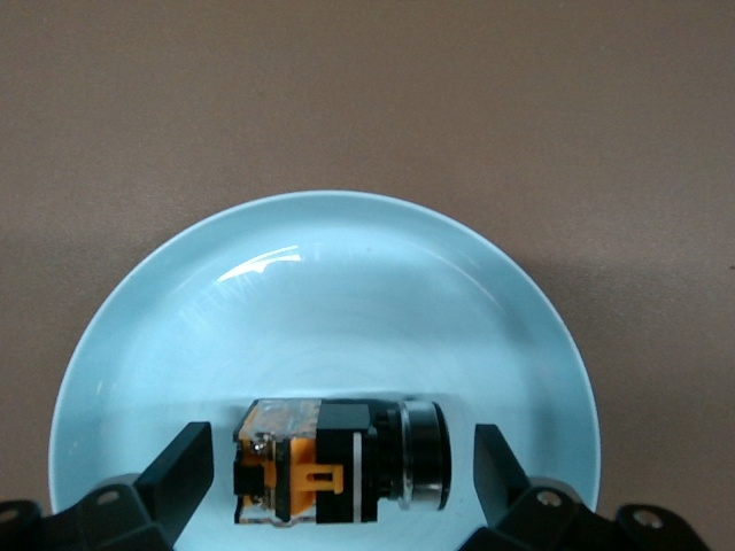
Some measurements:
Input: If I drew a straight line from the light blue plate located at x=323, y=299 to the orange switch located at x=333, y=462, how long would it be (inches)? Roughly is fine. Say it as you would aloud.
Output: Two inches
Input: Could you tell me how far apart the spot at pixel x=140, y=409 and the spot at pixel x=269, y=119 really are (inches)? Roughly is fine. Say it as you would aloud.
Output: Four inches
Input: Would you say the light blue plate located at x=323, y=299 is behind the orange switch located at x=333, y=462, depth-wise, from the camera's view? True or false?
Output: True
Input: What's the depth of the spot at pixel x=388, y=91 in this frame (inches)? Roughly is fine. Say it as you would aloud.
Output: Seven inches
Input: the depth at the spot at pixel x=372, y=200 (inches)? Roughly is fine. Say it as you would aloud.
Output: Six inches
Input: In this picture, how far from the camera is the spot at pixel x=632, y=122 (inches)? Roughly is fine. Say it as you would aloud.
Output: Seven inches
